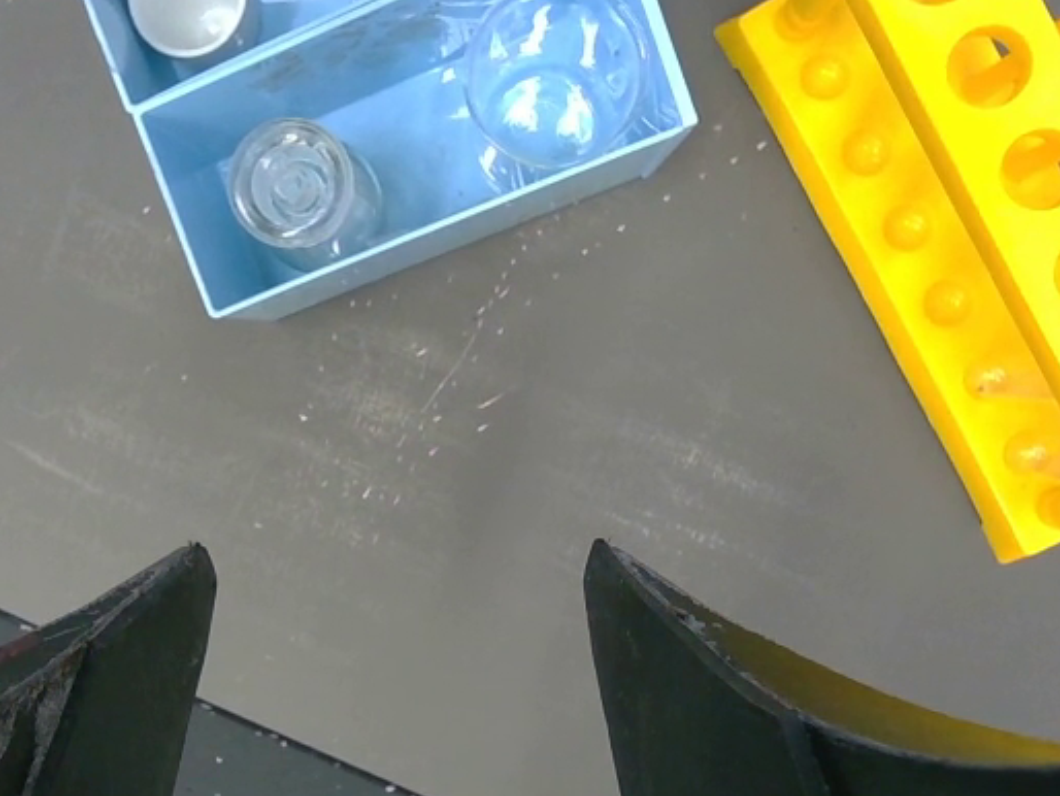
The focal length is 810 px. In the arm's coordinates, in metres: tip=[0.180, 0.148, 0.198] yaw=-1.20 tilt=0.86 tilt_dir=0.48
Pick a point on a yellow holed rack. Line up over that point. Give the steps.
Yellow holed rack: pixel (920, 108)
Going straight down, the gripper lands at: (461, 492)
Error right in the image ≈ 0.134 m
Error up in the image ≈ 0.116 m
Image right, in the arm's axes = (cos(yaw), sin(yaw)) = (cos(-1.20), sin(-1.20)) = (0.362, -0.932)
Image up, in the arm's axes = (-sin(yaw), cos(yaw)) = (0.932, 0.362)
Move = error right × image right + error up × image up = 0.134 × (0.362, -0.932) + 0.116 × (0.932, 0.362) = (0.157, -0.083) m
Target = tip + move = (0.180, 0.148) + (0.157, -0.083) = (0.337, 0.065) m
Length of the move = √(0.157² + (-0.083)²) = 0.178 m
Already lined up (within 0.02 m)? 0.178 ≥ 0.02, so no
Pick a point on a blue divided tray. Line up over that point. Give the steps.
Blue divided tray: pixel (370, 71)
Going straight down, the gripper lands at: (461, 492)
Error right in the image ≈ -0.034 m
Error up in the image ≈ 0.163 m
Image right, in the arm's axes = (cos(yaw), sin(yaw)) = (cos(-1.20), sin(-1.20)) = (0.362, -0.932)
Image up, in the arm's axes = (-sin(yaw), cos(yaw)) = (0.932, 0.362)
Move = error right × image right + error up × image up = -0.034 × (0.362, -0.932) + 0.163 × (0.932, 0.362) = (0.140, 0.091) m
Target = tip + move = (0.180, 0.148) + (0.140, 0.091) = (0.320, 0.239) m
Length of the move = √(0.140² + 0.091²) = 0.167 m
Already lined up (within 0.02 m)? 0.167 ≥ 0.02, so no
